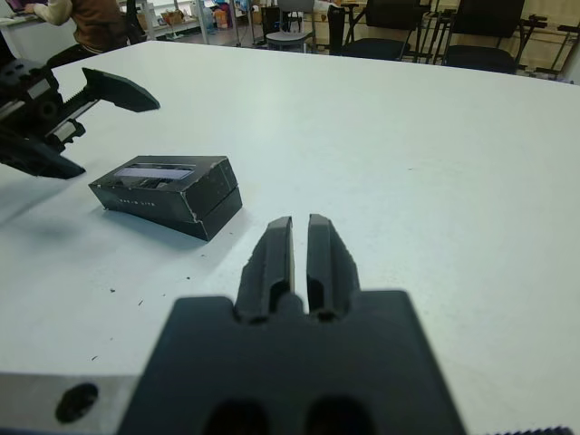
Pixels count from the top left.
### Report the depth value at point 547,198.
0.221 m.

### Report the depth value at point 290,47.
2.063 m.

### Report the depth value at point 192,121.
0.347 m.

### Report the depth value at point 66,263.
0.186 m.

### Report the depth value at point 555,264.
0.172 m.

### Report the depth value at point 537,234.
0.191 m.

